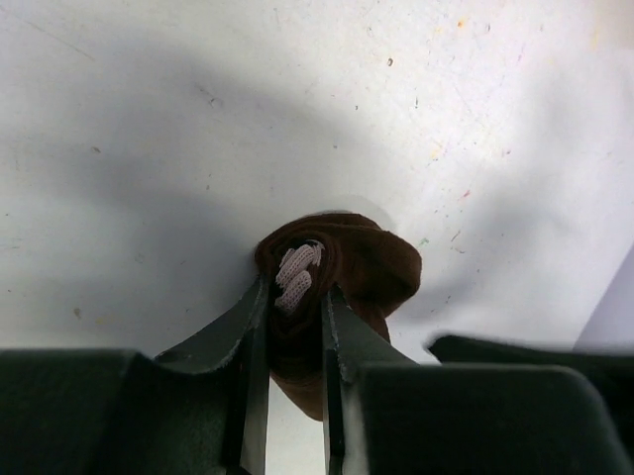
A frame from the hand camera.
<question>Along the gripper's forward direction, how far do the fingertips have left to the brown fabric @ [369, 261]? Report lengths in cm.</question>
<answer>1.5</answer>
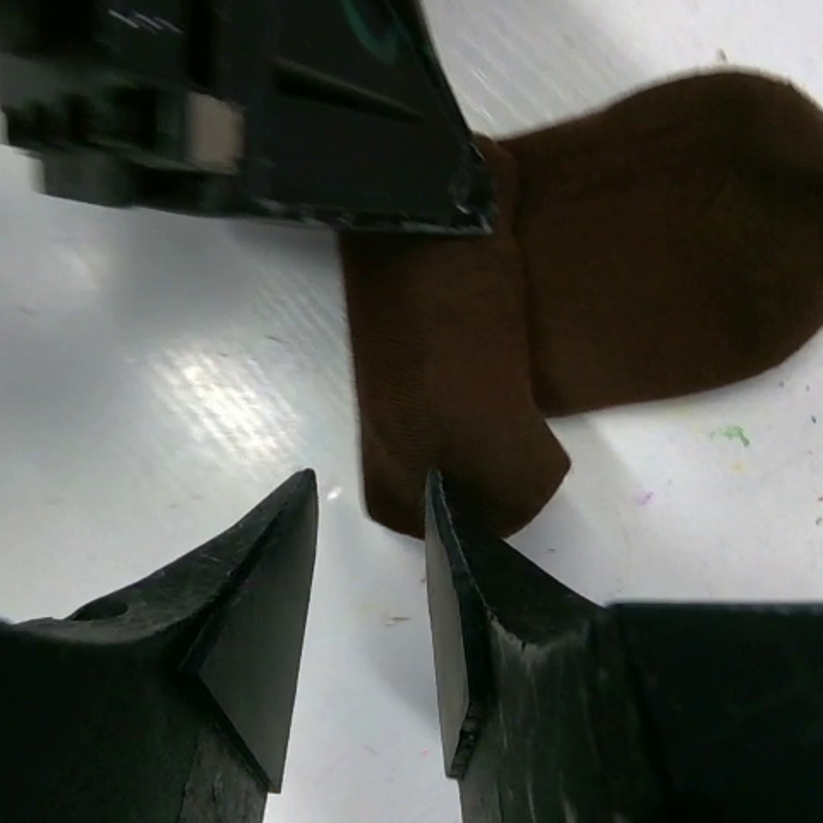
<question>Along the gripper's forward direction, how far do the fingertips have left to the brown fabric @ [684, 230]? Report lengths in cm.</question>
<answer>6.5</answer>
